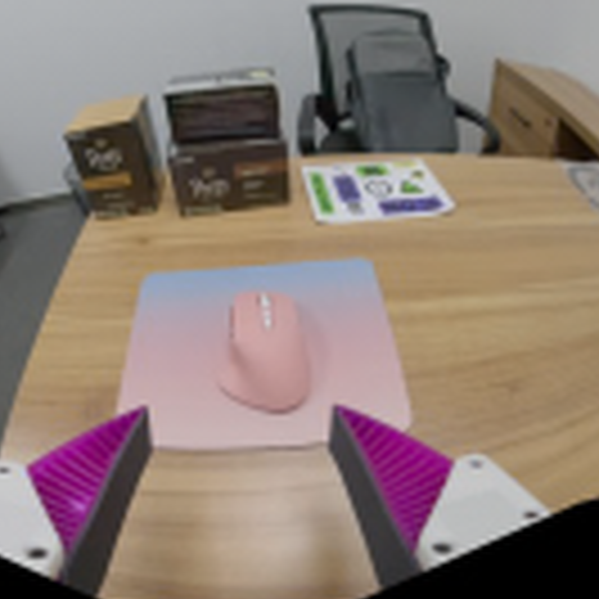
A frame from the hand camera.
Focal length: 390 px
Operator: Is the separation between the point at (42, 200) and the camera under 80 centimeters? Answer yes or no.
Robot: No
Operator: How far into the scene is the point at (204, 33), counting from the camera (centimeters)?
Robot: 129.0 centimeters
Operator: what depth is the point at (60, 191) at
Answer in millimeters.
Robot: 1725 millimeters
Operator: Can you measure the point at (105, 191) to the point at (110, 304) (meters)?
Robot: 0.174 meters
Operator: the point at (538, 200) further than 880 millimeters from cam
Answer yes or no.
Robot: No
